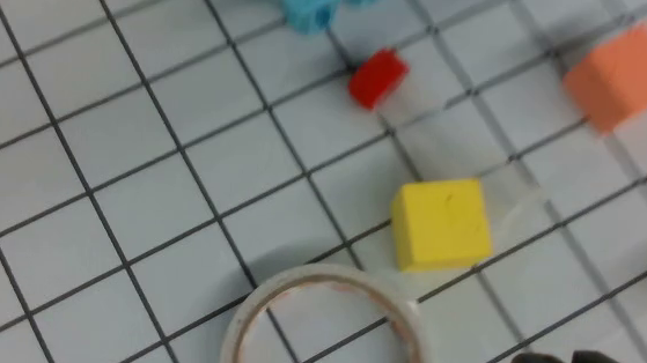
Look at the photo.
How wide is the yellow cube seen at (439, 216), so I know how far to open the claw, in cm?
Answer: 4
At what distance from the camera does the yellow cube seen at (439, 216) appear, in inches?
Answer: 12
